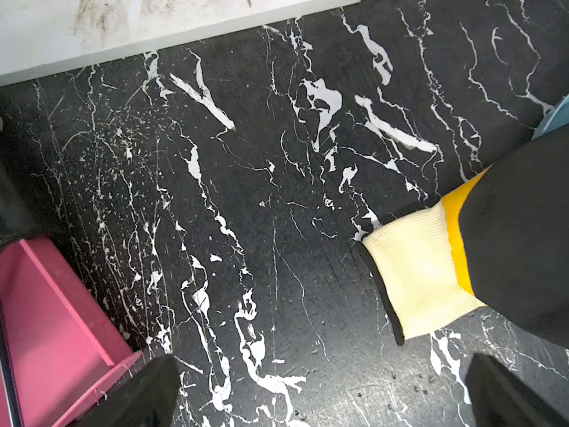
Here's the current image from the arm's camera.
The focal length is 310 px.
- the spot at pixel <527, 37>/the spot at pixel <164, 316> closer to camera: the spot at pixel <527, 37>
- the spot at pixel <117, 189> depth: 31.0 centimeters
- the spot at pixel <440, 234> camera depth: 20.2 centimeters
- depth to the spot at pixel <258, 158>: 26.6 centimeters
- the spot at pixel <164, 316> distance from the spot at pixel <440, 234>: 23.9 centimeters
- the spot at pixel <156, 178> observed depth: 29.7 centimeters
